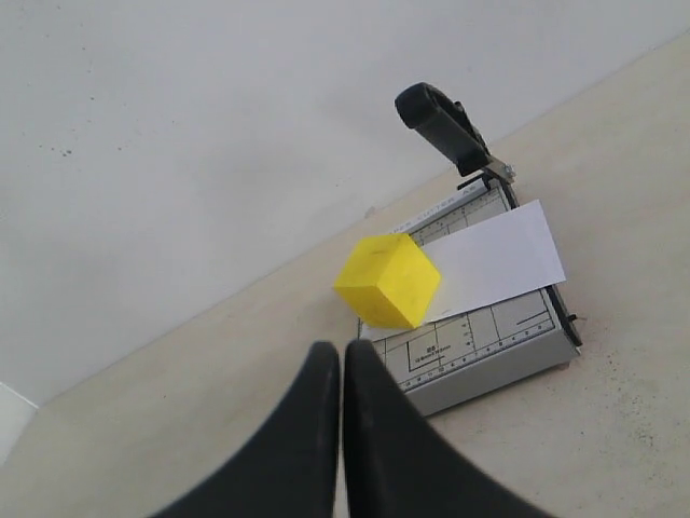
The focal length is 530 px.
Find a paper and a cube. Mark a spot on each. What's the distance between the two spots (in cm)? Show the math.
Paper: pixel (501, 258), depth ≈ 45.4 cm
Cube: pixel (389, 281), depth ≈ 44.3 cm
Difference across the image ≈ 9.8 cm
Depth difference = 45.4 - 44.3 = 1.1 cm
Total distance = sqrt(difference across the image^2 + depth difference^2) = sqrt(9.8^2 + 1.1^2) = 9.9 cm
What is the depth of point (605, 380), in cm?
36.5
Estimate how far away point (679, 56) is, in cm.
56.2
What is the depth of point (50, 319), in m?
0.902
